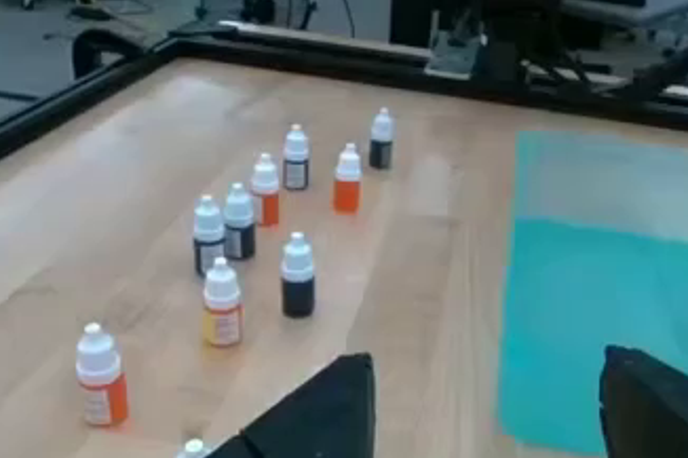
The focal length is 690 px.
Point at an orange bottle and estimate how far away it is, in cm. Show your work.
Location: (102, 378)
Endpoints: (91, 323), (110, 425)
Size in pixels = √((110 - 91)² + (425 - 323)²) = 104 px
Physical size ≈ 4.7 cm
Depth = focal length × physical size / size in pixels = 690 × 4.7 / 104 = 31.2 cm
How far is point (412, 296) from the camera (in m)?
0.42
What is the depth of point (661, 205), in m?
0.50
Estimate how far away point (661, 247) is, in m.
0.50
